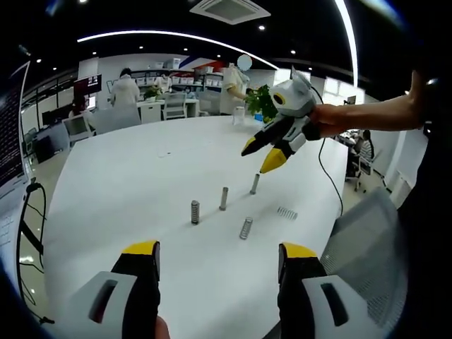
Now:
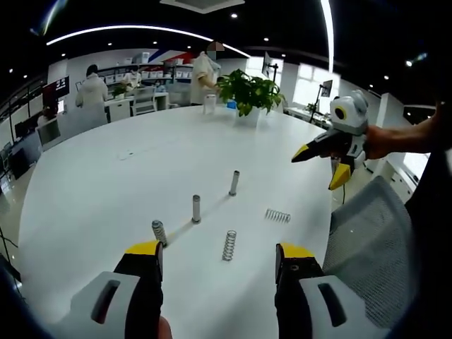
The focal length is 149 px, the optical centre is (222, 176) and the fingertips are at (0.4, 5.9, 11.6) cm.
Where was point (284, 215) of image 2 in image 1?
[293, 213]
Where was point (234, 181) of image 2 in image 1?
[254, 182]
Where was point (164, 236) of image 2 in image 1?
[198, 216]
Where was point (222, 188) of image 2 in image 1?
[244, 187]
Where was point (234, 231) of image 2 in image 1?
[251, 218]
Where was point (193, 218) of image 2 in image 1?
[220, 206]
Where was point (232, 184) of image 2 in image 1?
[253, 185]
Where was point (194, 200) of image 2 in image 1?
[223, 191]
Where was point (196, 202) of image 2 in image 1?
[225, 193]
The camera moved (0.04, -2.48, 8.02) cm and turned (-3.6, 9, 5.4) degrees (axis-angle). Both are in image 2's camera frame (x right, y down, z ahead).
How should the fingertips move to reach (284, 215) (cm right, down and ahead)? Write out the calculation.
Same point in image 1: (293, 213)
Lens distortion: small
With the camera's turn undone = (293, 213) rotated by (3.6, -9, -5.4) degrees = (268, 196)
Shift in y = 196 - 215 = -19 px
Pixels from centre = 196 - 176 = 20 px
Depth = (focal length * move down - pixels from centre * move ahead) / shift = (149 * (-2.48) - 20 * 8.02) / (-19) = (-369.52 - 160.4) / (-19) = -529.92 / (-19) = 27.9 cm
Right of the camera ≈ 12.9 cm
Down from the camera ≈ 8.2 cm
Offset = (right, down, depth) - fingertips = (12.9, 8.2, 27.9) - (0.4, 5.9, 11.6) = (12.5, 2.3, 16.3) cm
Between the fingers? no
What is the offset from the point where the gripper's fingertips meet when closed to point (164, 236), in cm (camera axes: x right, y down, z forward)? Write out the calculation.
Same point in image 1: (198, 216)
Lens distortion: too large to triangulate
Estimated depth ≈ 19.4 cm
Right of the camera ≈ -8.4 cm
Down from the camera ≈ 8.9 cm
Offset = (right, down, depth) - fingertips = (-8.4, 8.9, 19.4) - (0.4, 5.9, 11.6) = (-8.8, 3.0, 7.8) cm
Between the fingers? no
